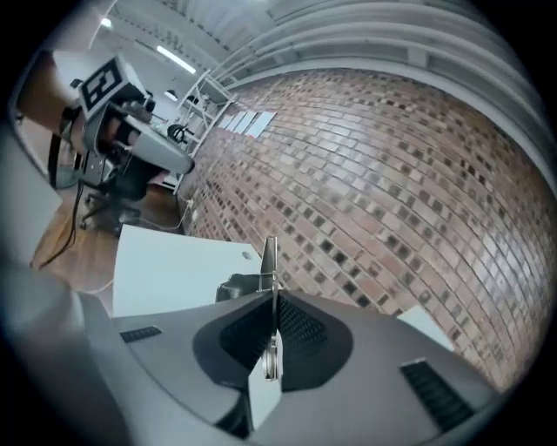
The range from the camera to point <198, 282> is 13.2 inches.
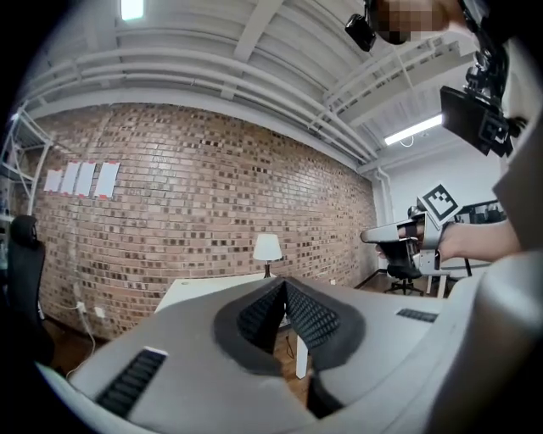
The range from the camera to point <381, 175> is 87.3 inches.
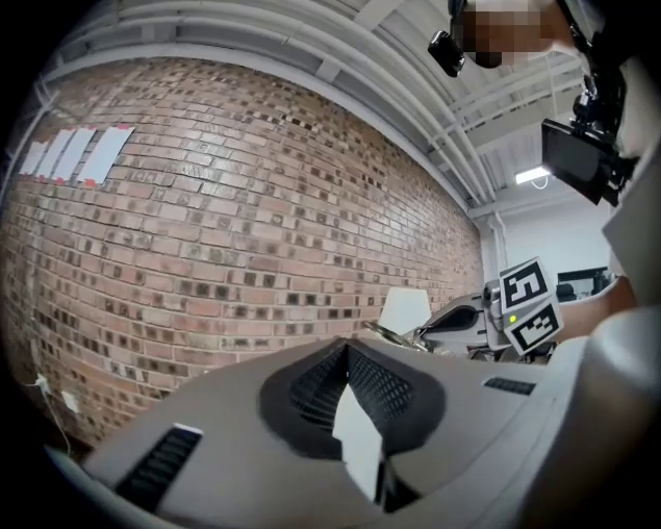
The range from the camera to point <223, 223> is 19.3 inches.
